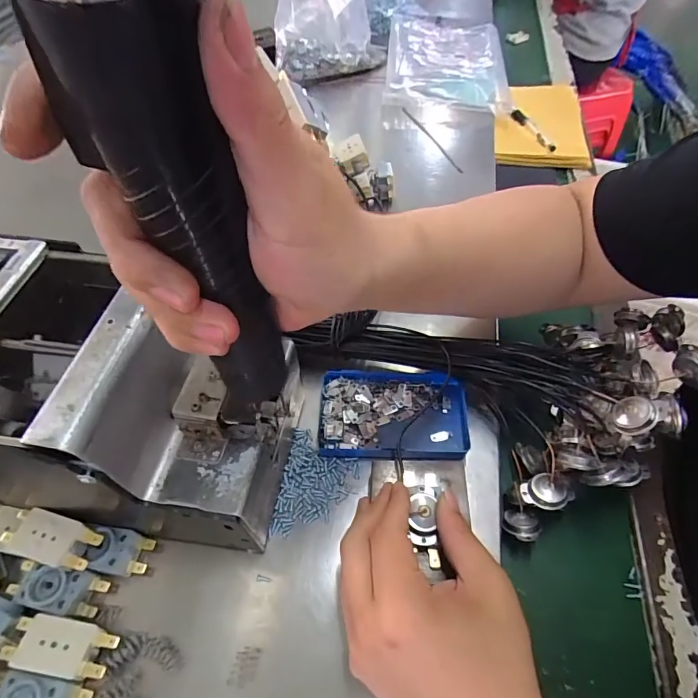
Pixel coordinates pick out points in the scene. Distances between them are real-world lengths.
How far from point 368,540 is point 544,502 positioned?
138 mm

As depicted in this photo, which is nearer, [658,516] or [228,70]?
[228,70]

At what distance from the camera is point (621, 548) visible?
29.6 centimetres

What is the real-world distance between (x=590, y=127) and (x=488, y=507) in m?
1.583

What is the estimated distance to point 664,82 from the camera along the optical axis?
2.045 metres

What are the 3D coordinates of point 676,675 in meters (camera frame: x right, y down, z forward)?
(0.206, 0.206, 0.248)

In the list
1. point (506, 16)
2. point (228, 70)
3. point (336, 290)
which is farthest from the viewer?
point (506, 16)

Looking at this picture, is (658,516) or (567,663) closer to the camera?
(567,663)

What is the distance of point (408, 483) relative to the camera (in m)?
0.285

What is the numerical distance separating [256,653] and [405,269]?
9.46 inches

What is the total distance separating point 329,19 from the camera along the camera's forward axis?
713 mm

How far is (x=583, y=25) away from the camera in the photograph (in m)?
1.187

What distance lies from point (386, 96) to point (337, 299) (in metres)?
0.585

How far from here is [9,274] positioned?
24.3 centimetres

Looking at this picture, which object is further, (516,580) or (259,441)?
(516,580)

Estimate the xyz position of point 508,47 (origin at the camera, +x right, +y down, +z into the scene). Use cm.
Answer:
(31.4, -58.0, 87.1)

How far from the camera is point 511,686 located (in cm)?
18.7

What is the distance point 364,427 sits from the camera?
0.334 metres

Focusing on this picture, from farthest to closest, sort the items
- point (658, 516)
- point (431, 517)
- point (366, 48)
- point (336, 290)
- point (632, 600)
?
1. point (366, 48)
2. point (658, 516)
3. point (632, 600)
4. point (431, 517)
5. point (336, 290)

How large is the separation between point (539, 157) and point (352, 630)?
2.038 ft

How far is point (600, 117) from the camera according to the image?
143.8cm

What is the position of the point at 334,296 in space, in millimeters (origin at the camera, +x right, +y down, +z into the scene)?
(-5, -19, 172)

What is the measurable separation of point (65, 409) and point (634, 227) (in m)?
0.355
